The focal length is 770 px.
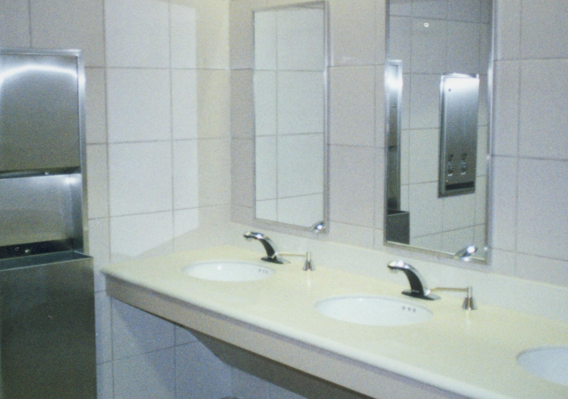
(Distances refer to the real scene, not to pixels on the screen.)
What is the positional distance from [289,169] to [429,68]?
0.92 metres

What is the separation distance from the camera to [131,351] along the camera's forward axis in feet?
11.9

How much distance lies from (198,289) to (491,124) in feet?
4.22

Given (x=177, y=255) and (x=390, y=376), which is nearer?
(x=390, y=376)

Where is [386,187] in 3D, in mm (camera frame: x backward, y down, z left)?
(-3099, -47, -411)

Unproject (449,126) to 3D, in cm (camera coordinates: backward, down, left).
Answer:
(-284, -27, -61)

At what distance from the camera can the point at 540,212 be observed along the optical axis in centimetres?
262

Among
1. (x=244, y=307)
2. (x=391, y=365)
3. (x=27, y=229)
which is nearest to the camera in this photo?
(x=391, y=365)

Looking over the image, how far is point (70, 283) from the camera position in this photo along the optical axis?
325 centimetres

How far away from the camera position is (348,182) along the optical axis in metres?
3.30

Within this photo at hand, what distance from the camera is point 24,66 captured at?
10.5 feet

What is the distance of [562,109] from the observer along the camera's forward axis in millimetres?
2514

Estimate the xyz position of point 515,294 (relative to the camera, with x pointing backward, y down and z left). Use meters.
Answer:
(-2.71, 0.33, -0.81)

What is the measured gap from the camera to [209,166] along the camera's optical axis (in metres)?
3.84

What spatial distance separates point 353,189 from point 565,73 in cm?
106

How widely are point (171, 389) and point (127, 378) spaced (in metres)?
0.26

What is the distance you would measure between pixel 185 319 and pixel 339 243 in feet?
2.51

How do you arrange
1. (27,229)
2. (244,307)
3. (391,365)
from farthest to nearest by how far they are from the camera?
1. (27,229)
2. (244,307)
3. (391,365)

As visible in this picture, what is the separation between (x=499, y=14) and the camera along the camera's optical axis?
105 inches

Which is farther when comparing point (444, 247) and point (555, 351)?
point (444, 247)

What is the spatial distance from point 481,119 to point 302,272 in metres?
1.05

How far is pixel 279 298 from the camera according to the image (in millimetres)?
2913

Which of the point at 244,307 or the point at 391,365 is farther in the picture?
the point at 244,307
